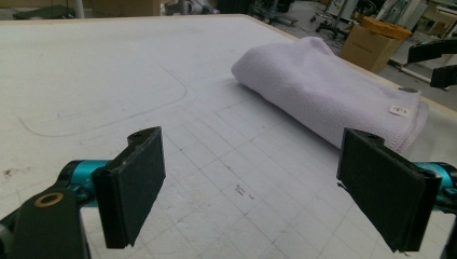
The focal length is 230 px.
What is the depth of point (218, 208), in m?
0.15
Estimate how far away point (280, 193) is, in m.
0.17
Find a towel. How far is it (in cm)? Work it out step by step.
Position in the image: (323, 92)
Endpoints: (249, 51), (415, 138)
Size in the image = √((415 - 249)² + (138 - 51)²) = 187 px
Real size ≈ 18.2 cm
Distance = focal length · real size / size in the image = 230 · 18.2 / 187 = 22.4 cm
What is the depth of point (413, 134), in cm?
21.4
